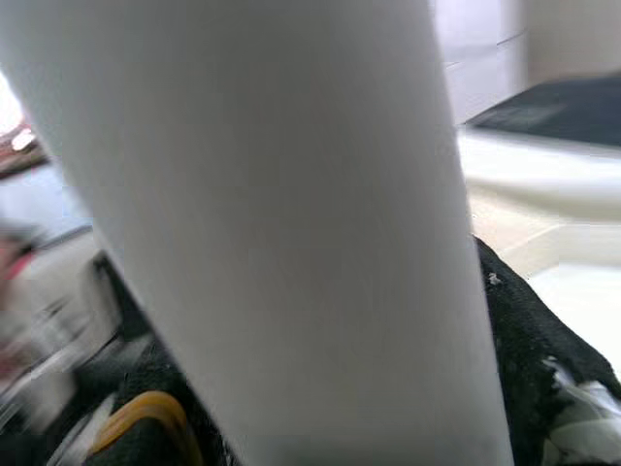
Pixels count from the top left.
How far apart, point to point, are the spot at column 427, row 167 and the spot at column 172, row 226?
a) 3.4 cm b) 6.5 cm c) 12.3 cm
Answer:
a) 3.4 cm
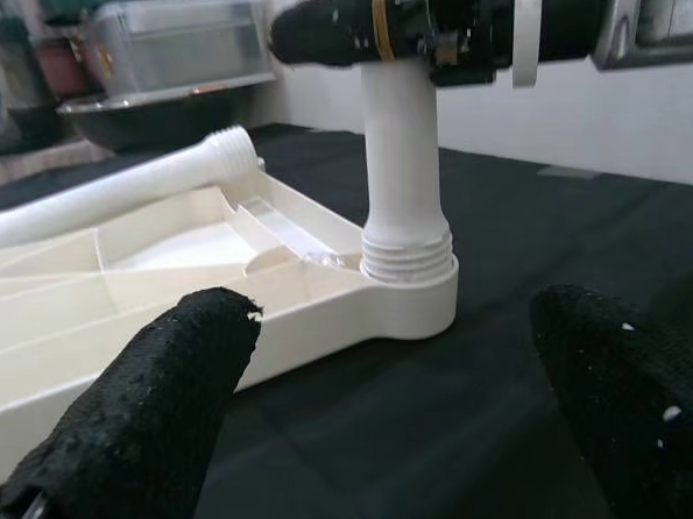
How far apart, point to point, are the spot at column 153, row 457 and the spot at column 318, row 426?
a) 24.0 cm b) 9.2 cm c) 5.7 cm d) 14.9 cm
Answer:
d) 14.9 cm
